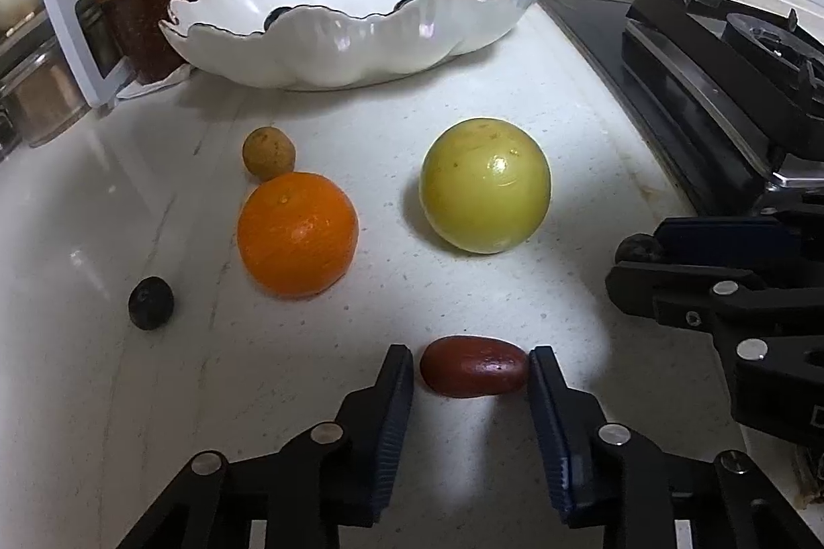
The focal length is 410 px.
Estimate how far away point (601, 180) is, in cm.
18.4
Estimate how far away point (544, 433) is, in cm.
9.0
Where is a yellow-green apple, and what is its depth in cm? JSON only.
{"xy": [485, 185], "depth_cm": 13.0}
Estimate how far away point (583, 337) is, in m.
0.14
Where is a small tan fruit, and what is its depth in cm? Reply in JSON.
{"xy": [268, 154], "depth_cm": 16.9}
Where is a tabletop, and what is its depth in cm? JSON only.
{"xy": [174, 400], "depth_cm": 11.6}
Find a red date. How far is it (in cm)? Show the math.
Pixel: (474, 366)
Edge pixels: (473, 335), (473, 397)
Size in the image = 397 - 335 = 62 px
Real size ~ 1.8 cm
Depth = focal length * real size / size in the image = 410 * 1.8 / 62 = 11.9 cm
